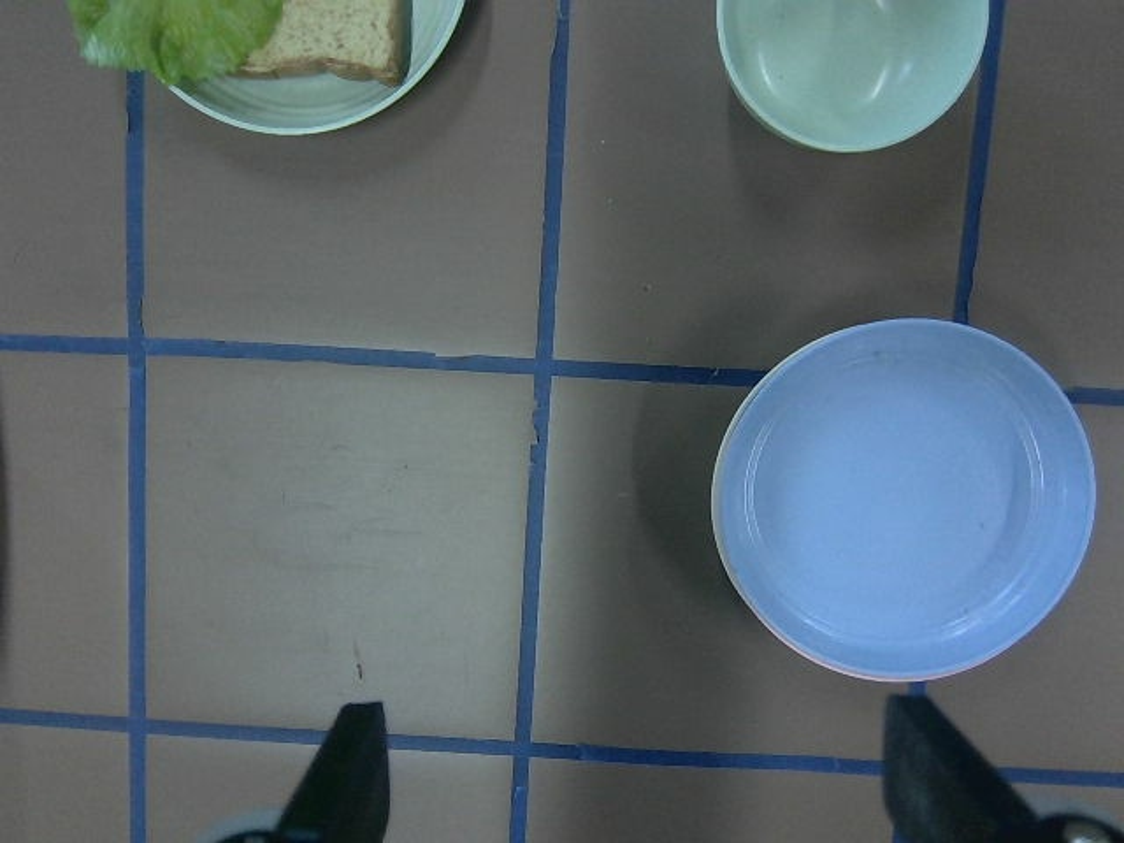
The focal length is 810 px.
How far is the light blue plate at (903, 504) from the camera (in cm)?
44.8
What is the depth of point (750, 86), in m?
0.445
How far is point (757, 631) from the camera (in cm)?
50.1
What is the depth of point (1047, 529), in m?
0.467
